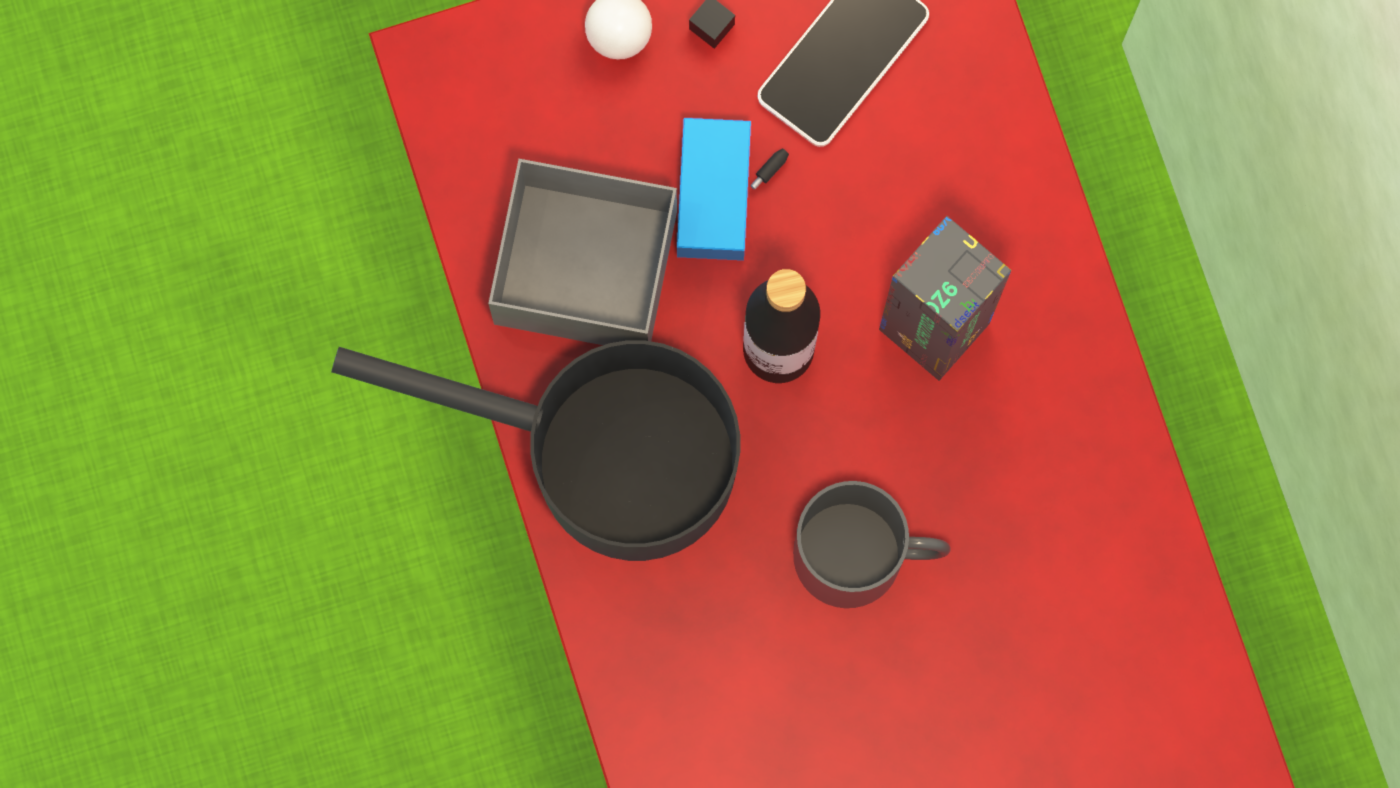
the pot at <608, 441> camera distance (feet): 9.5
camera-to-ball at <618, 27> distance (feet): 9.5
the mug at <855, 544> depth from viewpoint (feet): 9.4
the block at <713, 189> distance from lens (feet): 9.5
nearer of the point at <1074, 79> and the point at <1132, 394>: point at <1132, 394>
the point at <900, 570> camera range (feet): 9.4
